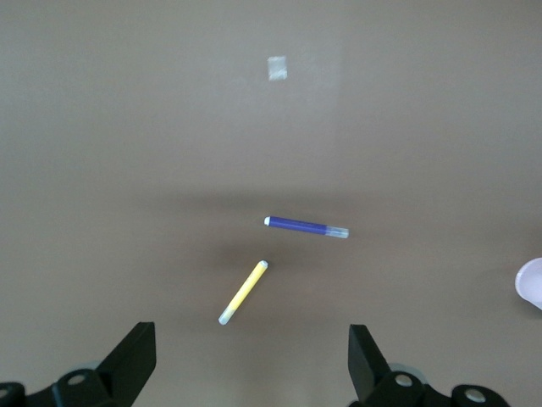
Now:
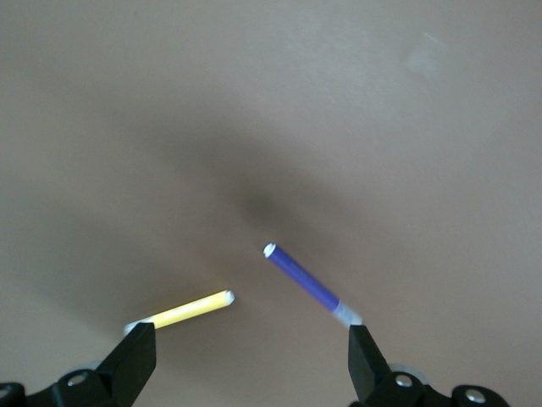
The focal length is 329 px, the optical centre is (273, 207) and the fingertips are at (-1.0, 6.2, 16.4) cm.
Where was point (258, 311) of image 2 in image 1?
[286, 262]
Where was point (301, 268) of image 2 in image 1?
[291, 220]
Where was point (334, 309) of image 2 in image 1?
[325, 232]
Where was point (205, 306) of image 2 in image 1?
[254, 277]
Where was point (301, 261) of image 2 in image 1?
[289, 216]
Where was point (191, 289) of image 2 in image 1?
[242, 273]
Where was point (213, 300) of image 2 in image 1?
[256, 272]
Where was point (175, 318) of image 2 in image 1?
[242, 296]
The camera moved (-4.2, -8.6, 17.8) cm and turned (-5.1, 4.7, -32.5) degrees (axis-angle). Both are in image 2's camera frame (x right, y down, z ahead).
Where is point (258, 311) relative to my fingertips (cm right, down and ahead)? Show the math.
In image 1: (286, 262)
Lens distortion: small
Corrected for the turn = (286, 262) rotated by (5.1, -4.7, 32.5) degrees = (237, 225)
Parallax in y = 225 - 311 = -86 px
Pixels from centre = 225 - 207 = 18 px
Depth = (focal length * move down - pixels from centre * move ahead) / parallax = (329 * (-8.6) - 18 * 17.8) / (-86) = (-2829.4 - 320.4) / (-86) = -3149.8 / (-86) = 36.6 cm
Right of the camera = (x - centre x) * depth / focal length = (258 - 273) * 36.6 / 329 = -1.7 cm
Down from the camera = (y - centre y) * depth / focal length = (311 - 207) * 36.6 / 329 = 11.6 cm
From the fingertips = (right, down, depth) - fingertips = (-1.7, 11.6, 36.6) - (-1.0, 6.2, 16.4) = (-0.7, 5.4, 20.2) cm
Between the fingers? no
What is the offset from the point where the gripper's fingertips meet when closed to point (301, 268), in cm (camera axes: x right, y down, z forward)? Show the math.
In image 1: (291, 220)
Lens distortion: small
Corrected for the turn = (291, 220) rotated by (5.1, -4.7, 32.5) degrees = (264, 192)
Parallax in y = 192 - 268 = -76 px
Pixels from centre = 192 - 207 = -15 px
Depth = (focal length * move down - pixels from centre * move ahead) / parallax = (329 * (-8.6) - (-15) * 17.8) / (-76) = (-2829.4 - (-267)) / (-76) = -2562.4 / (-76) = 33.7 cm
Right of the camera = (x - centre x) * depth / focal length = (301 - 273) * 33.7 / 329 = 2.9 cm
Down from the camera = (y - centre y) * depth / focal length = (268 - 207) * 33.7 / 329 = 6.2 cm
From the fingertips = (right, down, depth) - fingertips = (2.9, 6.2, 33.7) - (-1.0, 6.2, 16.4) = (3.9, 0.0, 17.3) cm
Between the fingers? no
